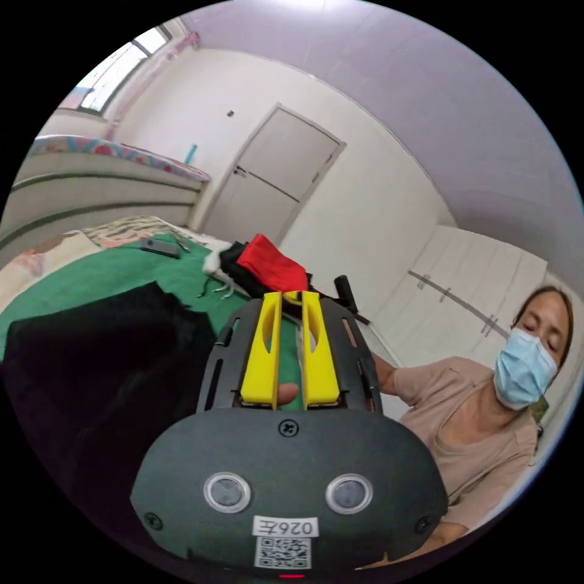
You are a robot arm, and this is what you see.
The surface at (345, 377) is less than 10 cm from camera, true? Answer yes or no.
yes
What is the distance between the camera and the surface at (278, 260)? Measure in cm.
84.9
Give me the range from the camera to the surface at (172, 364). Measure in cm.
28.2
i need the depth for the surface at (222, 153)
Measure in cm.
186.2
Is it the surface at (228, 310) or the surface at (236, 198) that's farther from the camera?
surface at (236, 198)
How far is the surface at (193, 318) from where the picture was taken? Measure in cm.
41.2
